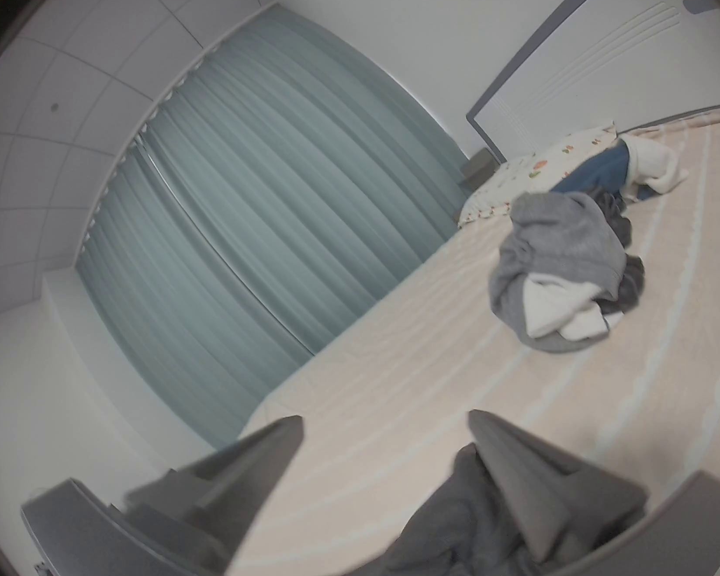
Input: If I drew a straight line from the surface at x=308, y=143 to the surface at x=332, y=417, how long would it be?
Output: 1535mm
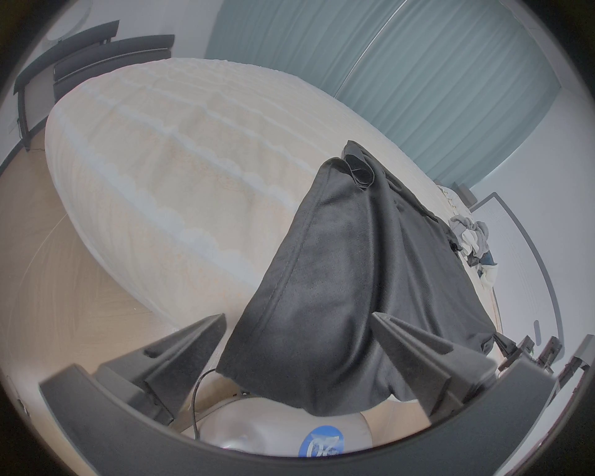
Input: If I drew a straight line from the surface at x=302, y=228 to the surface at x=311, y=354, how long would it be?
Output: 94mm
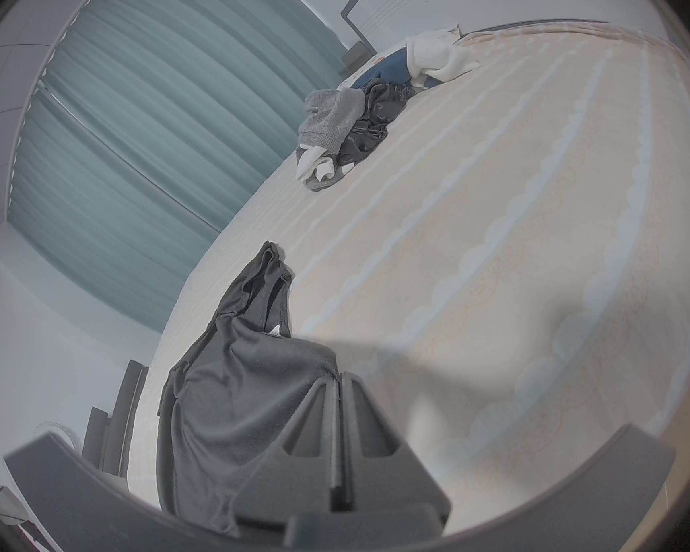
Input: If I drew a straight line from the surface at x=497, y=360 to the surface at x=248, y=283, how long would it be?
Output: 317mm
